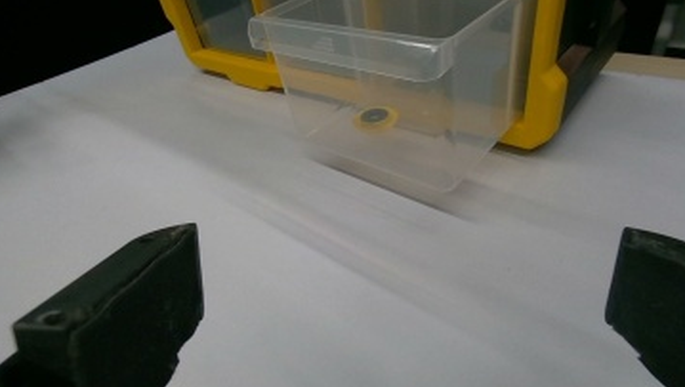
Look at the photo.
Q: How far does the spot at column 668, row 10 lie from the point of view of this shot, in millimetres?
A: 1330 millimetres
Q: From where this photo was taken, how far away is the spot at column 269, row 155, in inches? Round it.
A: 12 inches
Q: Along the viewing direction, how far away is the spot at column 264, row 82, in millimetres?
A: 399 millimetres
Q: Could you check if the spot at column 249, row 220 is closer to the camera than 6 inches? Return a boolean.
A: false
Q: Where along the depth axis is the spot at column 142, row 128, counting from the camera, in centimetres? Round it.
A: 39 centimetres
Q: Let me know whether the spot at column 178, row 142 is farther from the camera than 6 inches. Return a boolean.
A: true
